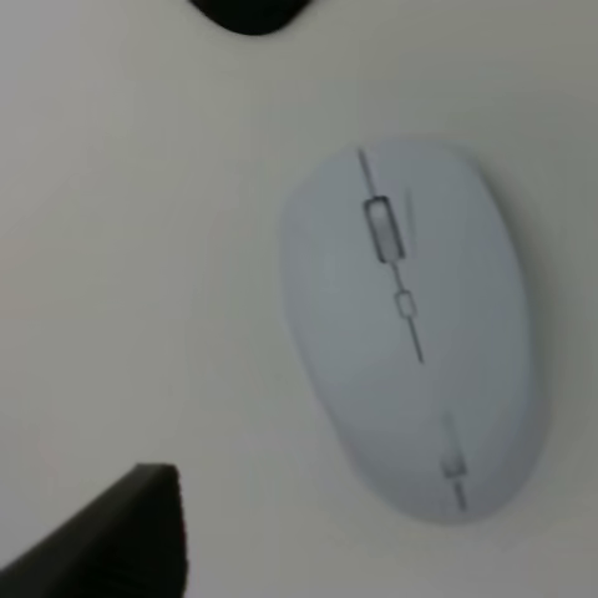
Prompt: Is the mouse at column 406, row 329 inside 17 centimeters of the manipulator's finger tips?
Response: yes

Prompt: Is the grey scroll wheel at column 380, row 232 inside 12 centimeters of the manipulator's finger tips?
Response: yes

